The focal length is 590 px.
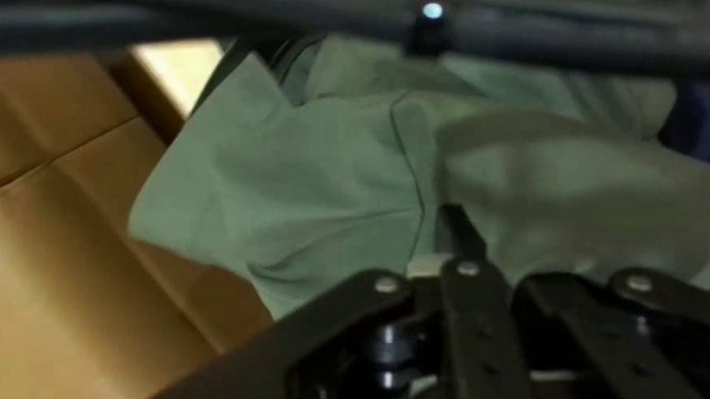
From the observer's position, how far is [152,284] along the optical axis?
815mm

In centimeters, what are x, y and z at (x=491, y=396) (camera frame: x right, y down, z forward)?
(1.9, 2.7, 8.2)

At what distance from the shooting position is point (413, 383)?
12.6 cm

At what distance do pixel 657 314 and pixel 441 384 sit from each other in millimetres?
47

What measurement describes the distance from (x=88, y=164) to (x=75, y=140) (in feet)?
0.127

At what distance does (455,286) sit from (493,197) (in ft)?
0.178

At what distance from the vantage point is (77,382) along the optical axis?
2.398ft

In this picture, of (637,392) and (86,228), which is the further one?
(86,228)

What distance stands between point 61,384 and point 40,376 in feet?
0.092

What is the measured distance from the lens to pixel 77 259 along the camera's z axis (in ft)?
2.433

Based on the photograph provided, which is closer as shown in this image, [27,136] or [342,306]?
[342,306]

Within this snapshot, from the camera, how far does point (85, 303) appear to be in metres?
0.729

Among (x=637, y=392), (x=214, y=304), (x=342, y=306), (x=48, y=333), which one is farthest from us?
(x=214, y=304)

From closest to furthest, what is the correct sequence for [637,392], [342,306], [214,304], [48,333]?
[637,392] → [342,306] → [48,333] → [214,304]

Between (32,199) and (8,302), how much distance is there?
0.123 meters

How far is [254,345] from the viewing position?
0.102 m

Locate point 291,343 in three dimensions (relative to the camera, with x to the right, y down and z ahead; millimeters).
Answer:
(-11, 25, 102)

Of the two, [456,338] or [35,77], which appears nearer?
[456,338]

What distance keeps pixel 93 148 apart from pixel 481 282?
32.38 inches

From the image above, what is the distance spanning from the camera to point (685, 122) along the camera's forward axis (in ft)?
1.099

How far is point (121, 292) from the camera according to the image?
0.773 metres

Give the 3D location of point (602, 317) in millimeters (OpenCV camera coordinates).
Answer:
(43, 20, 103)

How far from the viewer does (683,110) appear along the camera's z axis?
0.335 m
